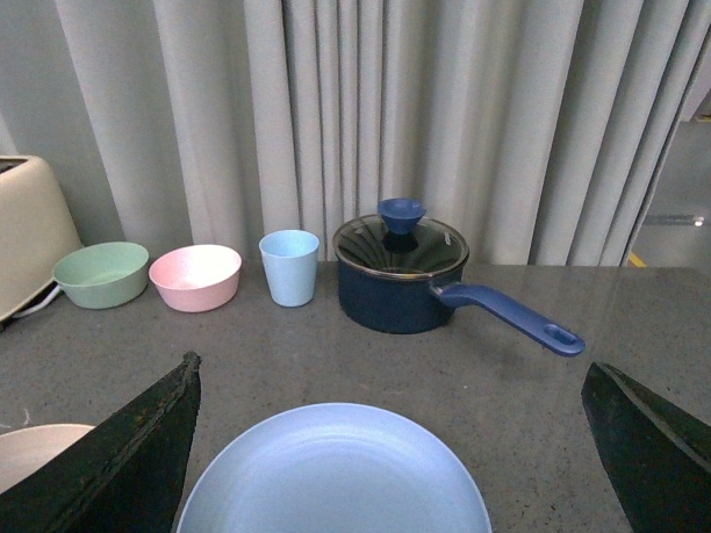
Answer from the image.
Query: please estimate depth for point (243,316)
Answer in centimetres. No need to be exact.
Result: 59 centimetres.
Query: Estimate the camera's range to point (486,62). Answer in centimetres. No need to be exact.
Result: 58 centimetres.
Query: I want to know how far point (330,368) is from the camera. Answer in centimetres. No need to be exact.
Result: 51 centimetres.
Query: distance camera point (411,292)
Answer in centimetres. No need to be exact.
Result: 53 centimetres.
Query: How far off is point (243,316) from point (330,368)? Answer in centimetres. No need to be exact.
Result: 15 centimetres.
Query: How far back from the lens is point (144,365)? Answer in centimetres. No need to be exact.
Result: 50 centimetres.
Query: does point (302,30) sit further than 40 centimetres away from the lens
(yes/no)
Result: Yes.
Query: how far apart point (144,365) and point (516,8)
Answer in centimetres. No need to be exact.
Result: 60 centimetres.
